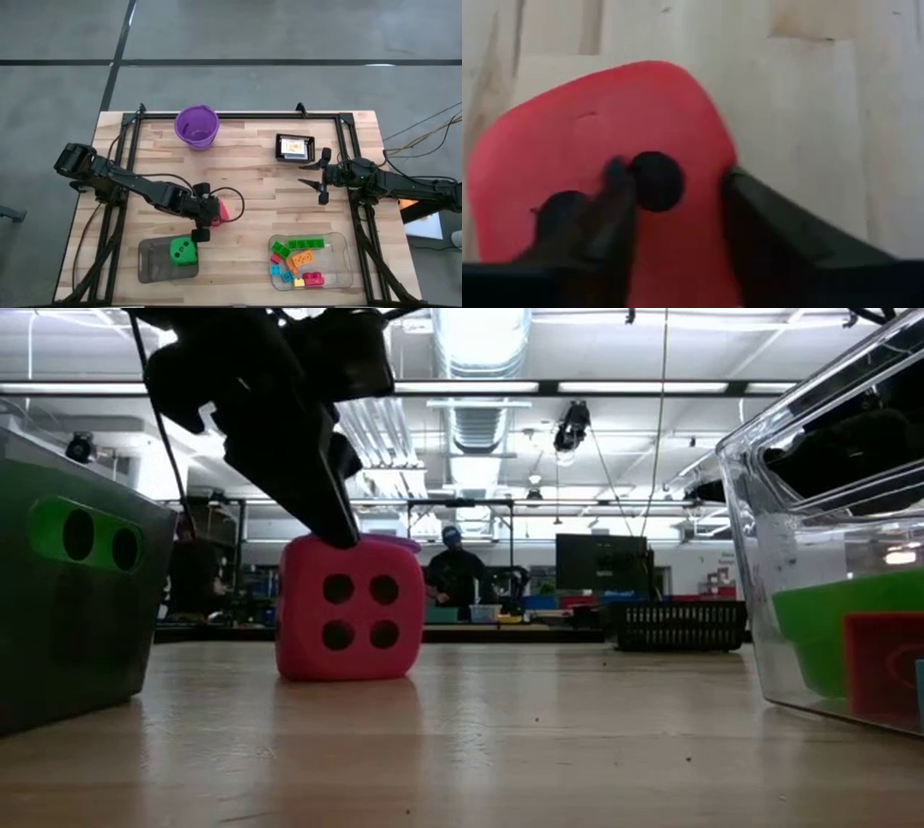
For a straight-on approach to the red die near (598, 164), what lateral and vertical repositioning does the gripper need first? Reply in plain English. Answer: I'd say 0.9 in to the left and 0.2 in up.
